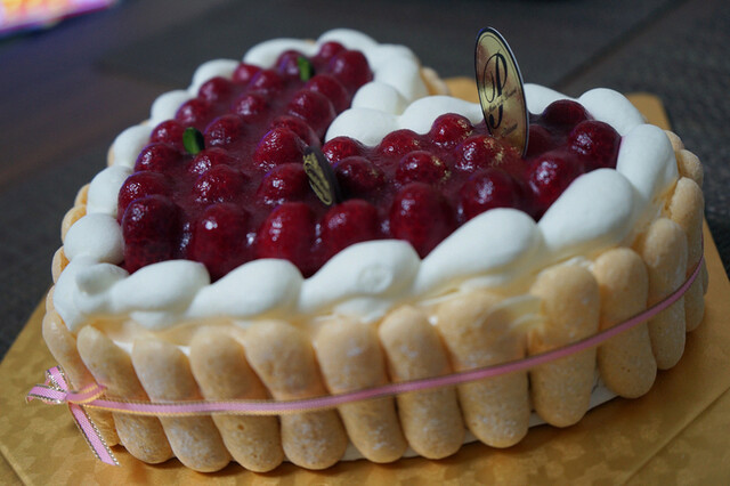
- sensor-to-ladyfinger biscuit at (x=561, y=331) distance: 0.418 metres.
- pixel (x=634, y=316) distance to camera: 0.429 metres.
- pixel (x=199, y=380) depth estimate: 0.429 metres.
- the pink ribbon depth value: 0.423 metres.
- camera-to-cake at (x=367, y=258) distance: 0.411 metres.
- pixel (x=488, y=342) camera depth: 0.414 metres.
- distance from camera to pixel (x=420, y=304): 0.418 metres.
